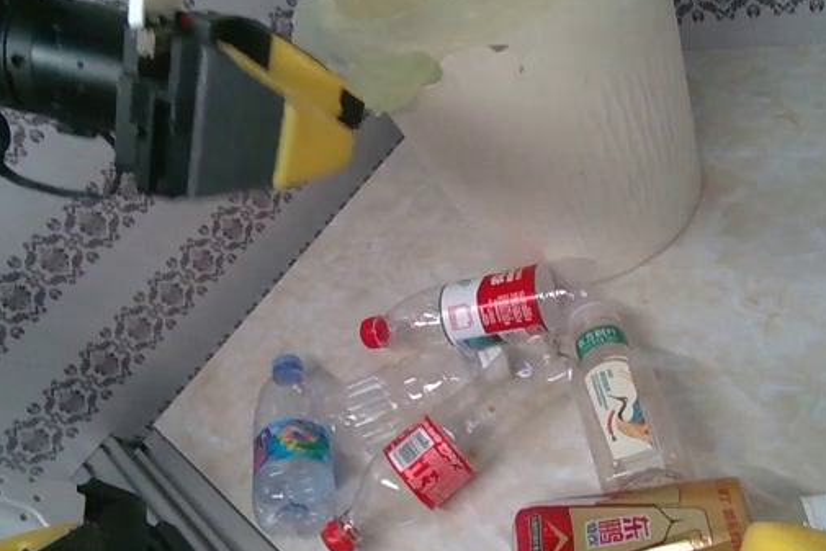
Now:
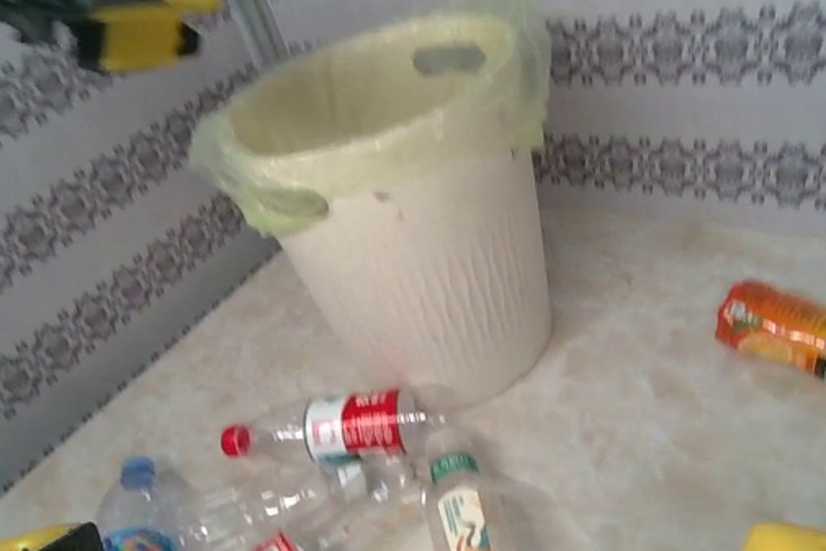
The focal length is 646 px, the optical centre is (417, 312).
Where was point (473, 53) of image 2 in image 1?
out of view
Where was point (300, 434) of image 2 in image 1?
[436, 320]
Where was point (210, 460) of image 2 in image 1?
[352, 352]
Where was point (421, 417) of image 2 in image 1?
[561, 292]
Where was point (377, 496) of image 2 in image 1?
[520, 375]
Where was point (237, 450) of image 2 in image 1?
[377, 341]
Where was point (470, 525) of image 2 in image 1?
[621, 399]
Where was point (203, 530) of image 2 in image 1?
[352, 417]
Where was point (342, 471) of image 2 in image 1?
[483, 354]
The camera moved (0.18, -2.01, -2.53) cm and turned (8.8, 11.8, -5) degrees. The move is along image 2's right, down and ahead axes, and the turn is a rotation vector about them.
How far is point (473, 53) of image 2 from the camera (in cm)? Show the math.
Match in image 1: out of view, so can't triangulate
Depth by eye ≈ 60.5 cm
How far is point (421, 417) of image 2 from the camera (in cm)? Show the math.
Match in image 1: (561, 292)
Lens distortion: small
Corrected for the turn = (561, 292) rotated by (-8.8, -11.8, 5) degrees = (423, 398)
Shift in y = 398 - 417 = -19 px
Pixels from centre = 398 - 312 = 86 px
Depth = (focal length * move down - pixels from centre * move ahead) / shift = (646 * (-2.01) - 86 * (-2.53)) / (-19) = (-1298.46 - (-217.58)) / (-19) = -1080.88 / (-19) = 56.9 cm
